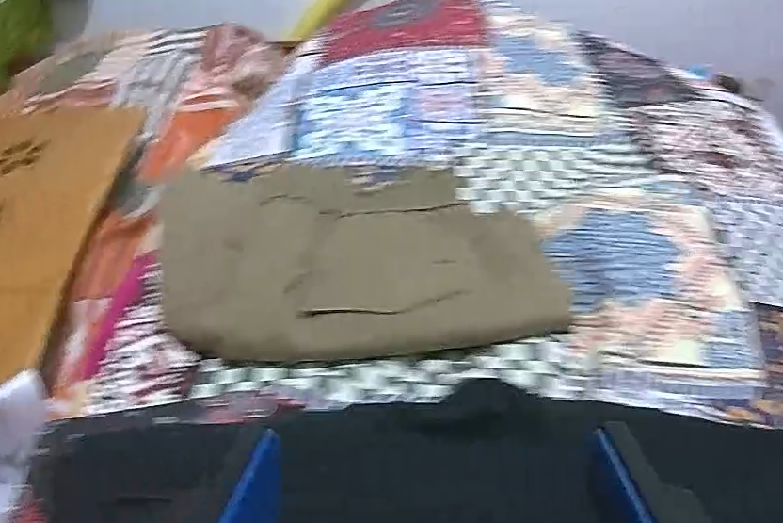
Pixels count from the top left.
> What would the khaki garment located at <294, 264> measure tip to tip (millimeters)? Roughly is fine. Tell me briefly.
End to end, the khaki garment located at <294, 264> spans about 302 millimetres.
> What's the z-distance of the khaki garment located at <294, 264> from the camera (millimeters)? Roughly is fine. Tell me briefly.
The khaki garment located at <294, 264> appears at a camera distance of 418 millimetres.
